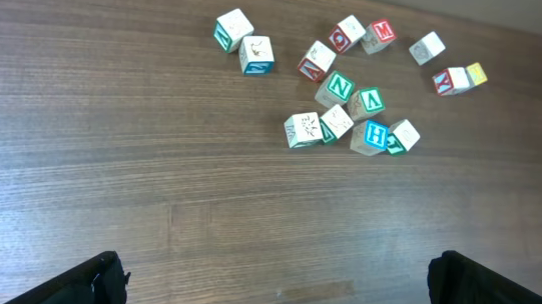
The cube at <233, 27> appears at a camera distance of 0.345 metres.
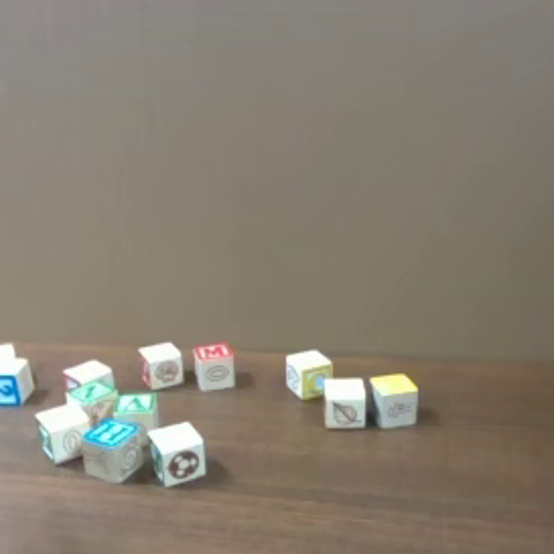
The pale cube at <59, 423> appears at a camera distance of 0.468 metres.
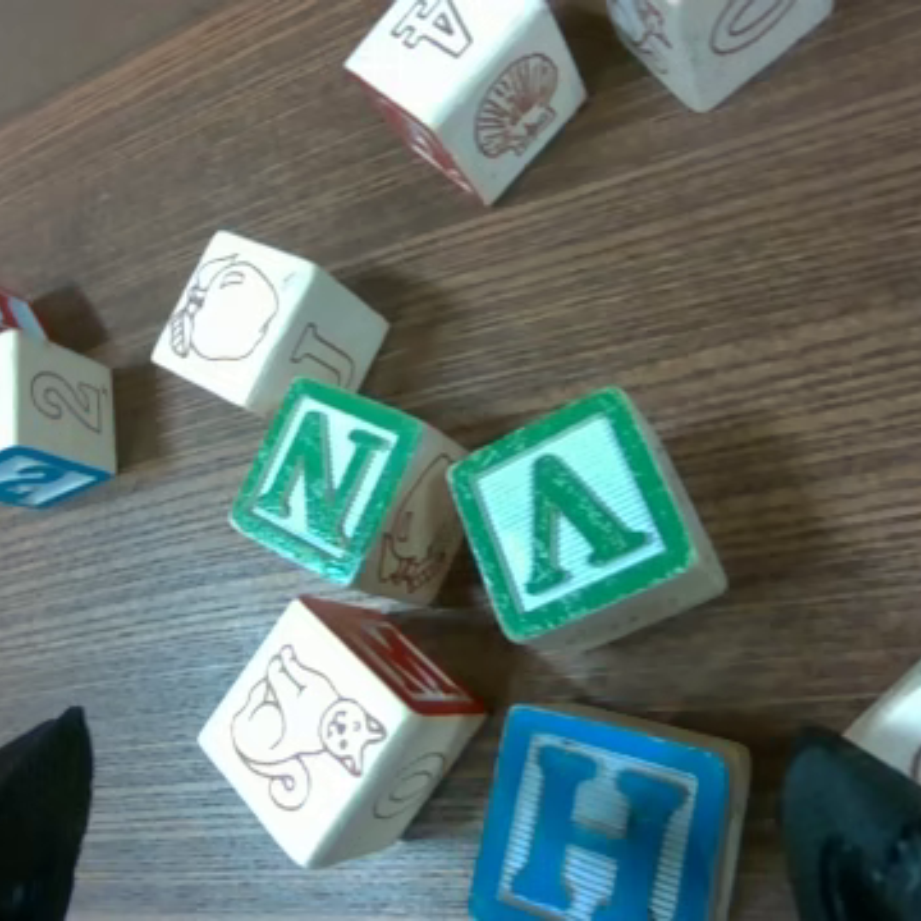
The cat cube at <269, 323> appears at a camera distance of 0.154 metres.
